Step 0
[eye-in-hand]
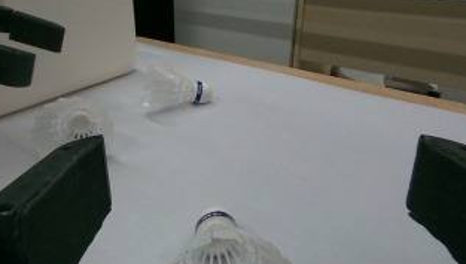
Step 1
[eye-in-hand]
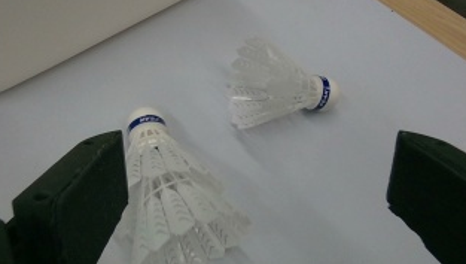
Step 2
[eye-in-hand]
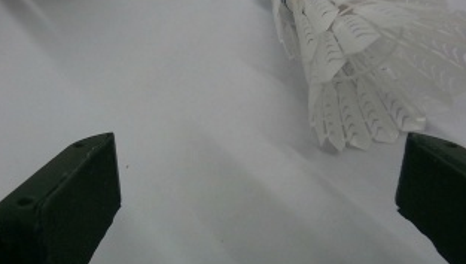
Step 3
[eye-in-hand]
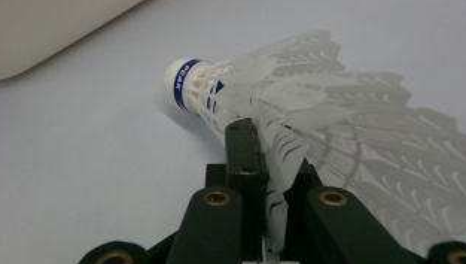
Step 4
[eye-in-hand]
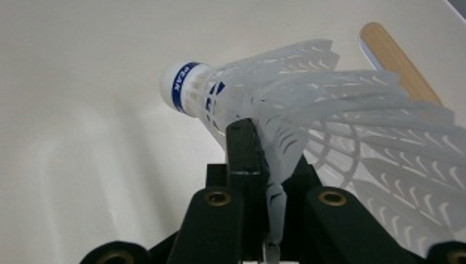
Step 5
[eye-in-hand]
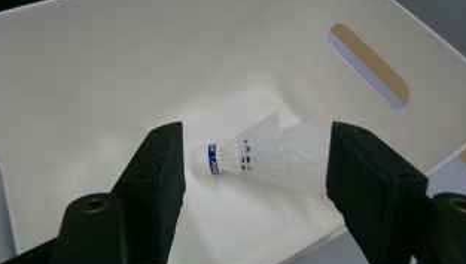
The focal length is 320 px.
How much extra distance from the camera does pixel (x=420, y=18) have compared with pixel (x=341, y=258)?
106.1 centimeters

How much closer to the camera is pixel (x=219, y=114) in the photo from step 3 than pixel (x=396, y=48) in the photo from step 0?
123.4 centimeters

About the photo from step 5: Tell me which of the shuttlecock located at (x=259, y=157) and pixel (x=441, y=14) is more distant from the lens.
Pixel (x=441, y=14)

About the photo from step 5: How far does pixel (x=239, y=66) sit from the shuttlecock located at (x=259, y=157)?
9.7 centimeters

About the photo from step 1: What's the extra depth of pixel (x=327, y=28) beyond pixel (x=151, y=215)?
14.8 centimeters

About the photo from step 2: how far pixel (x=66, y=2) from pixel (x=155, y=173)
15.3 centimeters

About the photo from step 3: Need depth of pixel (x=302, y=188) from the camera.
8.1 centimeters

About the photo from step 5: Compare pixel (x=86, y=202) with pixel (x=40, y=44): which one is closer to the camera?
Pixel (x=86, y=202)

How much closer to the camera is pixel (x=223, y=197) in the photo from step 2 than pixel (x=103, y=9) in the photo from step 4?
4.5 centimeters

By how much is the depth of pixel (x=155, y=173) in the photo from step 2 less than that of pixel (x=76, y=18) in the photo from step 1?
7.5 centimeters

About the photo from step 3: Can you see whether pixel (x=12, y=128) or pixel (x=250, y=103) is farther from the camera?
Pixel (x=12, y=128)

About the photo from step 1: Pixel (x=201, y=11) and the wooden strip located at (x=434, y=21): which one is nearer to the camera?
Pixel (x=201, y=11)

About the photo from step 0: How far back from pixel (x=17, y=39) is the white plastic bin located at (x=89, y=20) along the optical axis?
12.5 centimeters

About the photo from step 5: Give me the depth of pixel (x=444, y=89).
19.7 centimeters

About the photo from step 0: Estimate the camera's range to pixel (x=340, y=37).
145.5 centimeters

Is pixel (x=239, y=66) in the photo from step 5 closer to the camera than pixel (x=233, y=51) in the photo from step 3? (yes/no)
No

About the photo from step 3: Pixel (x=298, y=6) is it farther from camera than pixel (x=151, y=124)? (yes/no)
Yes

